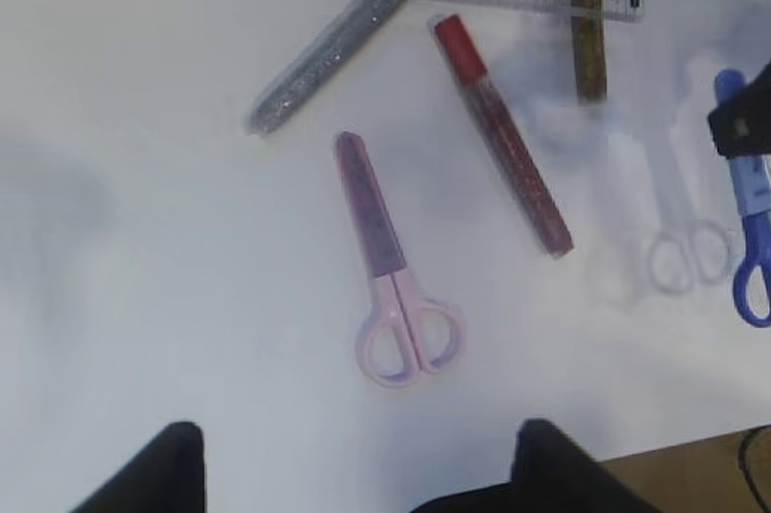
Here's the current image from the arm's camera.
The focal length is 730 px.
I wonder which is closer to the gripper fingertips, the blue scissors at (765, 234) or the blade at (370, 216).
The blade.
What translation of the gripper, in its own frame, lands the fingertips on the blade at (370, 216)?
Right: 0.3 inches, down: 0.9 inches, forward: 9.1 inches.
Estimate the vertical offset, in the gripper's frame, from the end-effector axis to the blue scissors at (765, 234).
Down: 1.5 inches.
